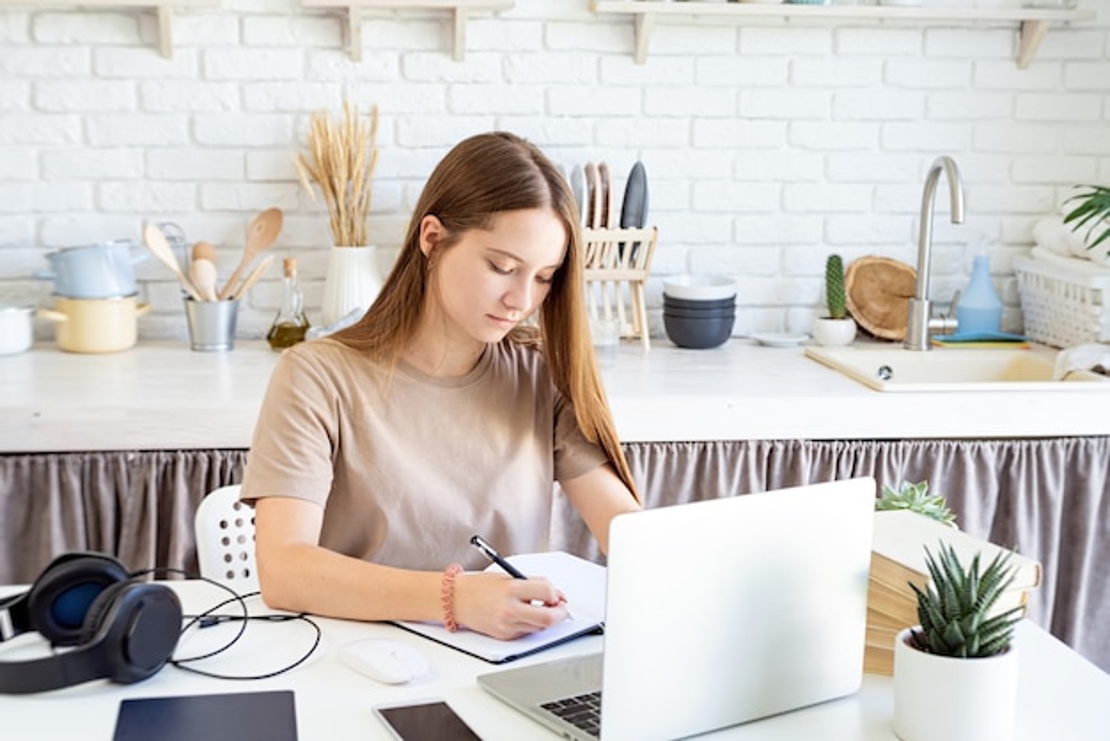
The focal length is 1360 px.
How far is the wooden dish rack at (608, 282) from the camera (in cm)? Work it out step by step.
Edges: (647, 226), (647, 350)
Actual size ≈ 29.9 cm
Size in pixels = 350 - 226 = 124 px
Distance = focal length · actual size / size in pixels = 1360 · 29.9 / 124 = 327.9 cm
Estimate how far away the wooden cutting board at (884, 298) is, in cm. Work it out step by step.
Edges: (881, 256), (881, 339)
Actual size ≈ 21.4 cm
Size in pixels = 339 - 256 = 83 px
Distance = focal length · actual size / size in pixels = 1360 · 21.4 / 83 = 350.7 cm
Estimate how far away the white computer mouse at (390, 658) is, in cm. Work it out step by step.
Edges: (340, 650), (428, 672)
Actual size ≈ 9.9 cm
Size in pixels = √((428 - 340)² + (672 - 650)²) = 91 px
Distance = focal length · actual size / size in pixels = 1360 · 9.9 / 91 = 148.0 cm
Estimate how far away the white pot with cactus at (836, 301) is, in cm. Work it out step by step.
Edges: (834, 254), (834, 346)
Actual size ≈ 23.4 cm
Size in pixels = 346 - 254 = 92 px
Distance = focal length · actual size / size in pixels = 1360 · 23.4 / 92 = 345.9 cm
